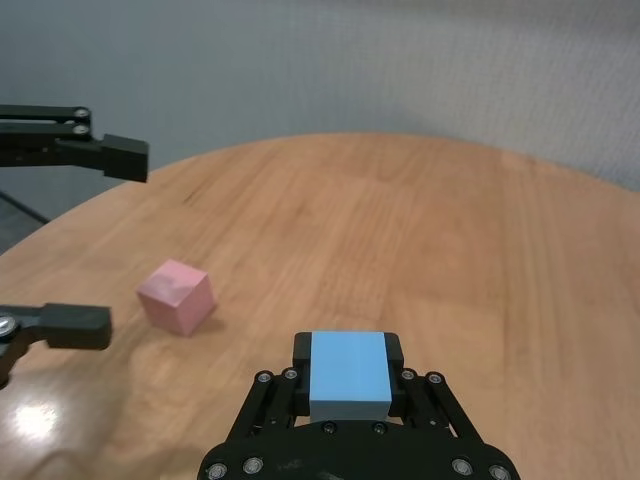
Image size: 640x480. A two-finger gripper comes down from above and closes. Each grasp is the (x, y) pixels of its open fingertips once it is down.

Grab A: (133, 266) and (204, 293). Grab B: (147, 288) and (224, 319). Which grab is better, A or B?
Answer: B

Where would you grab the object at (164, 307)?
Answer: [[112, 310], [248, 303]]

